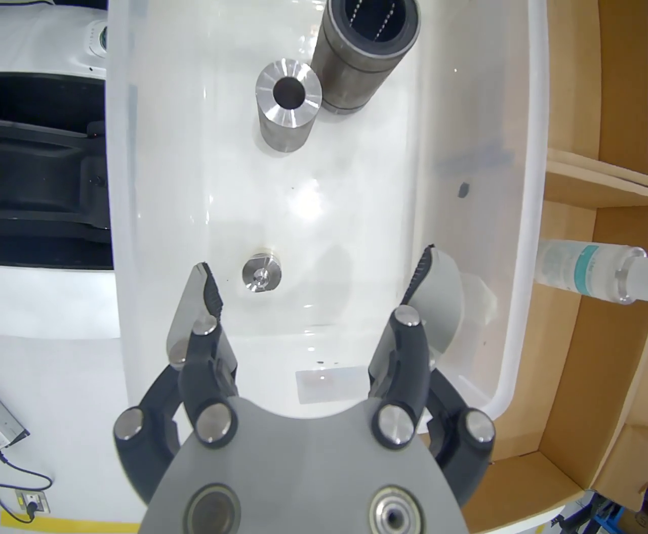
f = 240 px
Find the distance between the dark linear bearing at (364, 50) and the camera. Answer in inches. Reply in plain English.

The dark linear bearing at (364, 50) is at a depth of 5 inches.

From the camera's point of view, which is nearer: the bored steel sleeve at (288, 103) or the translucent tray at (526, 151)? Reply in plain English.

Between the translucent tray at (526, 151) and the bored steel sleeve at (288, 103), the nearer to the camera turns out to be the translucent tray.

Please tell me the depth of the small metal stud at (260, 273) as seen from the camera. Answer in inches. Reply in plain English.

The camera sees the small metal stud at (260, 273) at a depth of 6 inches.

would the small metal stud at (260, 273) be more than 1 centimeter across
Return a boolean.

True

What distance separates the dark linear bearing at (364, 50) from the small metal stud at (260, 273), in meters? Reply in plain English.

The dark linear bearing at (364, 50) and the small metal stud at (260, 273) are 0.14 meters apart.

